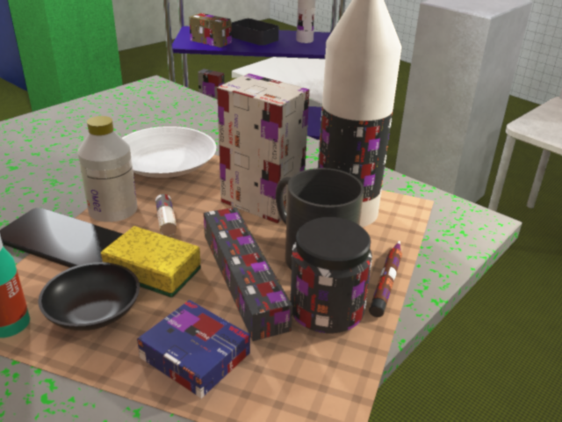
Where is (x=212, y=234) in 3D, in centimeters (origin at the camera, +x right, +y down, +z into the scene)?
(-8.2, 2.8, 69.9)

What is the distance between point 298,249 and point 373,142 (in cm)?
20.2

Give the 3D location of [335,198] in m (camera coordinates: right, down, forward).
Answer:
(0.066, -0.016, 0.713)

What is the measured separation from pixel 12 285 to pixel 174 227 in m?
0.21

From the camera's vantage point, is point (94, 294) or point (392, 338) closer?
point (392, 338)

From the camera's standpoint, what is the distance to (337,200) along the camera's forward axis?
71.2cm

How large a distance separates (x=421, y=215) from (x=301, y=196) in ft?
0.65

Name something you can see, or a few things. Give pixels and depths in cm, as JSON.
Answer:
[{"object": "bowl", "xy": [169, 150], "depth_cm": 93.6}, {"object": "battery", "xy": [165, 214], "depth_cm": 75.1}, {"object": "marker", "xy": [385, 281], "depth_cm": 65.6}, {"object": "box", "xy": [260, 141], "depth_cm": 72.8}]

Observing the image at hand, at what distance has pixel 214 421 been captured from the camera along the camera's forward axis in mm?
516

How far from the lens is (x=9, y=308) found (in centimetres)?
58.1

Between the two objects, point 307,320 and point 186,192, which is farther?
point 186,192

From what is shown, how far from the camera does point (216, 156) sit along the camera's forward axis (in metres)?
0.93

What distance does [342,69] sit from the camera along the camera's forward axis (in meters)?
0.67

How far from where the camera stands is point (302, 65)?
106.92 inches

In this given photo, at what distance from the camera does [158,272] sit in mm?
638

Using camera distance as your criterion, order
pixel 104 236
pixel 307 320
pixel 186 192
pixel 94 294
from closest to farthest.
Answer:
pixel 307 320, pixel 94 294, pixel 104 236, pixel 186 192

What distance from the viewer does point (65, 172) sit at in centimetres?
87.7

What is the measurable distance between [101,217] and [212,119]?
35.1 centimetres
